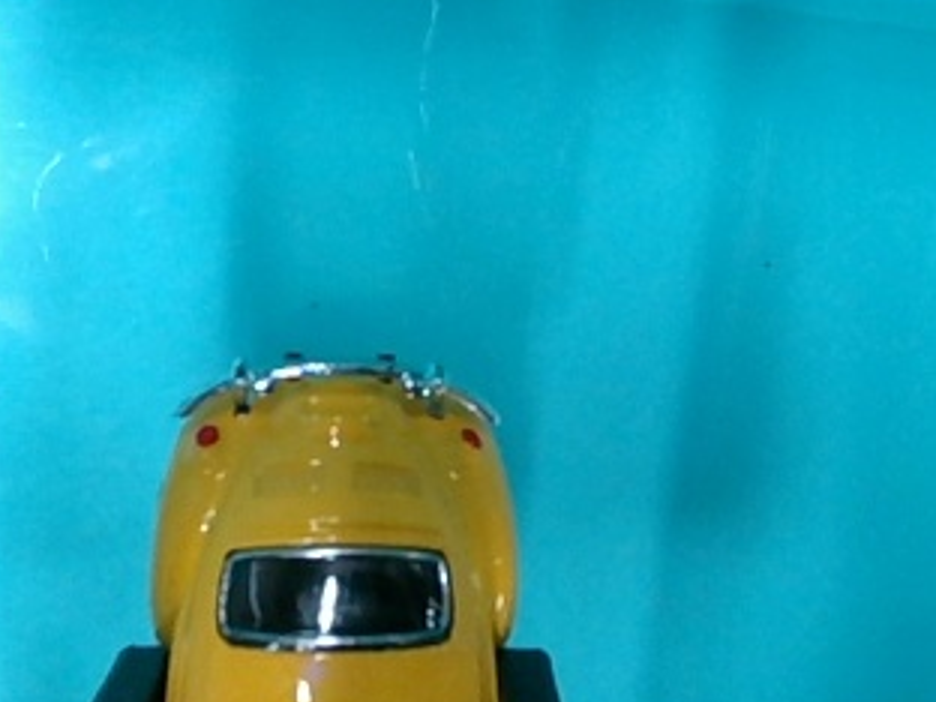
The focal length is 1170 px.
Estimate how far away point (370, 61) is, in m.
0.19
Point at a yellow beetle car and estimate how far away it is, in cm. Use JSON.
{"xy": [340, 523], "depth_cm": 13.2}
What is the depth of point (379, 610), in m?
0.13
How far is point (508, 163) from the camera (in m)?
0.20
